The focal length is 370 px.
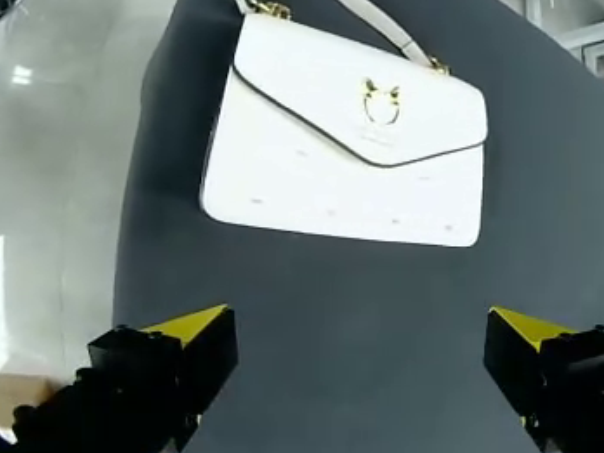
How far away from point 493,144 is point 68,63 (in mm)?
1083

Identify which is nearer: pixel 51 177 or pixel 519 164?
pixel 519 164

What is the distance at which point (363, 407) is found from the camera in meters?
0.32

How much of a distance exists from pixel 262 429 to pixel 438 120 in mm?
294

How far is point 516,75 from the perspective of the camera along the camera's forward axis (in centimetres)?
32.9

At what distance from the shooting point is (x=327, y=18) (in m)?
0.27

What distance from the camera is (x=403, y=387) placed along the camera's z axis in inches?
13.05

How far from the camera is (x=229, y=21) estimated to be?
24.5 centimetres

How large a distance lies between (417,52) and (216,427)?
0.37 meters

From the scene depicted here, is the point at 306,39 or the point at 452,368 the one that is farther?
the point at 452,368

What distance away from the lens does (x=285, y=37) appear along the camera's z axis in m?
0.20

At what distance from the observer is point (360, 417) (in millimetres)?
321

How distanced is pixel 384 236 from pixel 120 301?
19.8 centimetres

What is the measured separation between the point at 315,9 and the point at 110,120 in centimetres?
83.7

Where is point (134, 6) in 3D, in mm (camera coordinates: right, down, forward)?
(-518, -612, 851)

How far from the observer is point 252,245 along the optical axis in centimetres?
27.3

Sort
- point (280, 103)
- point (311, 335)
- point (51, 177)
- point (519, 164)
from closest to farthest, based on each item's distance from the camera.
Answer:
point (280, 103), point (311, 335), point (519, 164), point (51, 177)

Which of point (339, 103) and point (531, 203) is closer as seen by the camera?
point (339, 103)

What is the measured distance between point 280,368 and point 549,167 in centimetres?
36.7

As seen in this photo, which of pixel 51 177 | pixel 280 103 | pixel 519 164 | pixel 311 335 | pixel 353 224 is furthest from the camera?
pixel 51 177

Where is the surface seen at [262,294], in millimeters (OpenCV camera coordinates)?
(-31, 52, 280)

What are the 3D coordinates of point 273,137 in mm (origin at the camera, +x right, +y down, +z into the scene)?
(-17, -50, 206)

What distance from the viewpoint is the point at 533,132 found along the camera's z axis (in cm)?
34.5
